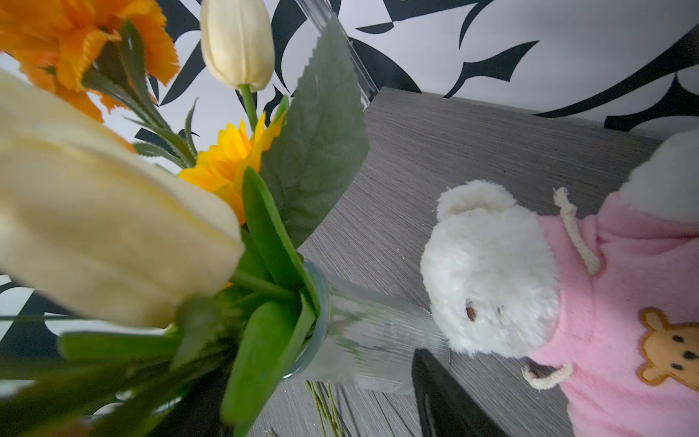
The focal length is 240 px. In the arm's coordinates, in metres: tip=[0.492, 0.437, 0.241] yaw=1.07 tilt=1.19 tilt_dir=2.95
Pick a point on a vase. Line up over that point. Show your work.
Vase: pixel (370, 331)
Where the gripper would land: (472, 389)
Gap right in the image: about -0.024 m
Gap up in the image: about 0.026 m
Image right, in the arm's axes = (cos(yaw), sin(yaw)) = (cos(1.07), sin(1.07)) = (0.480, 0.877)
Image up, in the arm's axes = (-sin(yaw), cos(yaw)) = (-0.877, 0.480)
Move = gap right * image right + gap up * image up = -0.024 * (0.480, 0.877) + 0.026 * (-0.877, 0.480) = (-0.034, -0.009) m
New position = tip + move = (0.492, 0.437) + (-0.034, -0.009) = (0.458, 0.428) m
Length of the move = sqrt((-0.034)^2 + (-0.009)^2) = 0.035 m
Already lined up (within 0.02 m)? 0.035 >= 0.02, so no
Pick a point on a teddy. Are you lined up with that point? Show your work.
Teddy: pixel (561, 290)
Where the gripper would land: (472, 389)
Gap right in the image: about 0.087 m
Gap up in the image: about 0.043 m
Image right, in the arm's axes = (cos(yaw), sin(yaw)) = (cos(1.07), sin(1.07)) = (0.480, 0.877)
Image up, in the arm's axes = (-sin(yaw), cos(yaw)) = (-0.877, 0.480)
Move = gap right * image right + gap up * image up = 0.087 * (0.480, 0.877) + 0.043 * (-0.877, 0.480) = (0.004, 0.097) m
New position = tip + move = (0.492, 0.437) + (0.004, 0.097) = (0.496, 0.534) m
Length of the move = sqrt(0.004^2 + 0.097^2) = 0.097 m
Lined up (within 0.02 m)? 0.097 >= 0.02, so no
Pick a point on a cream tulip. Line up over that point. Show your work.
Cream tulip: pixel (236, 28)
Where the gripper would land: (472, 389)
Gap right in the image: about 0.003 m
Gap up in the image: about 0.112 m
Image right, in the arm's axes = (cos(yaw), sin(yaw)) = (cos(1.07), sin(1.07)) = (0.480, 0.877)
Image up, in the arm's axes = (-sin(yaw), cos(yaw)) = (-0.877, 0.480)
Move = gap right * image right + gap up * image up = 0.003 * (0.480, 0.877) + 0.112 * (-0.877, 0.480) = (-0.097, 0.056) m
New position = tip + move = (0.492, 0.437) + (-0.097, 0.056) = (0.395, 0.493) m
Length of the move = sqrt((-0.097)^2 + 0.056^2) = 0.112 m
Already lined up (within 0.02 m)? 0.112 >= 0.02, so no
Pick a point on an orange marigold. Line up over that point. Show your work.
Orange marigold: pixel (56, 34)
Where the gripper would land: (472, 389)
Gap right in the image: about -0.053 m
Gap up in the image: about 0.102 m
Image right, in the arm's axes = (cos(yaw), sin(yaw)) = (cos(1.07), sin(1.07)) = (0.480, 0.877)
Image up, in the arm's axes = (-sin(yaw), cos(yaw)) = (-0.877, 0.480)
Move = gap right * image right + gap up * image up = -0.053 * (0.480, 0.877) + 0.102 * (-0.877, 0.480) = (-0.115, 0.002) m
New position = tip + move = (0.492, 0.437) + (-0.115, 0.002) = (0.377, 0.439) m
Length of the move = sqrt((-0.115)^2 + 0.002^2) = 0.115 m
Already lined up (within 0.02 m)? 0.115 >= 0.02, so no
